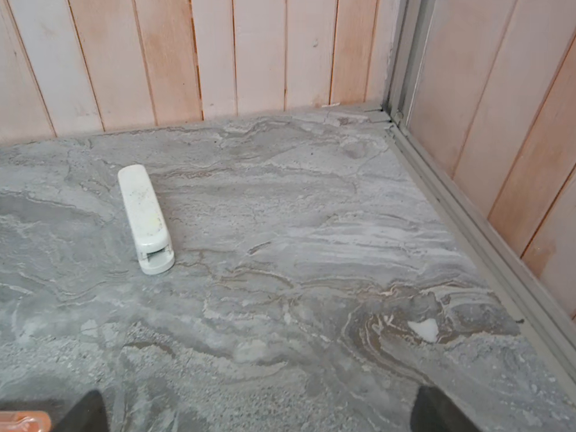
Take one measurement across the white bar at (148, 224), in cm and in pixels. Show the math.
Actual size ≈ 11.0 cm
Endpoints: (133, 164), (160, 273)
Size in pixels = √((160 − 133)² + (273 − 164)²) = 112 px
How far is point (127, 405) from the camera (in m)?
0.263
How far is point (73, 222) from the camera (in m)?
0.399
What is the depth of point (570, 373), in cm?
29.1
